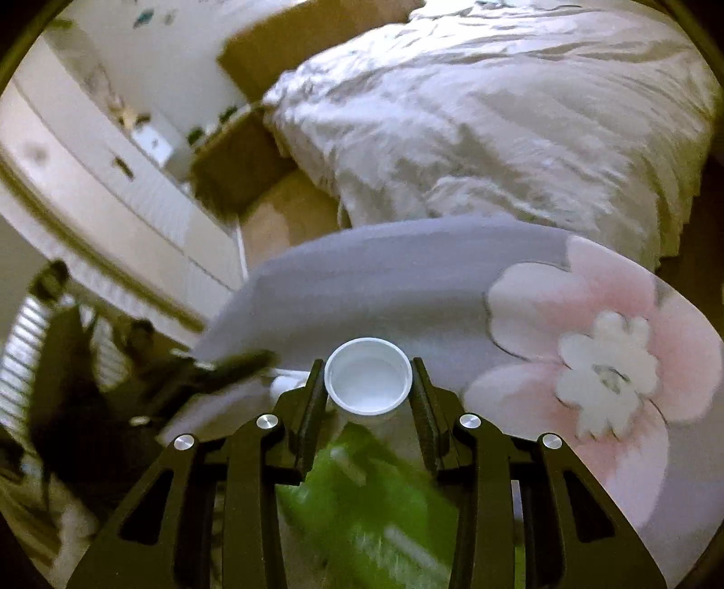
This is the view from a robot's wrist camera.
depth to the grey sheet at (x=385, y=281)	7.0 inches
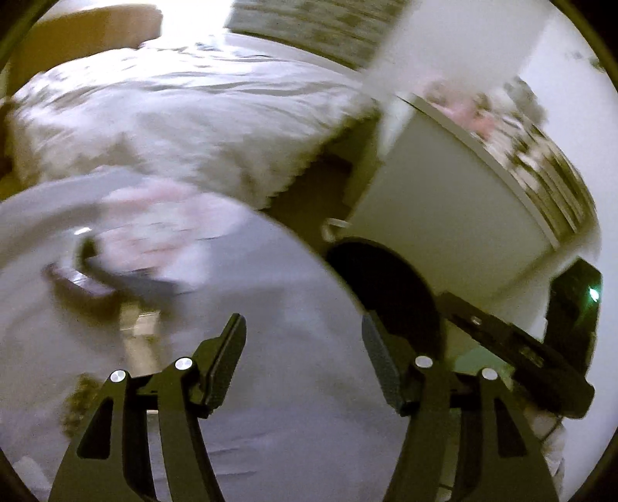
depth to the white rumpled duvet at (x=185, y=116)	17.2 inches
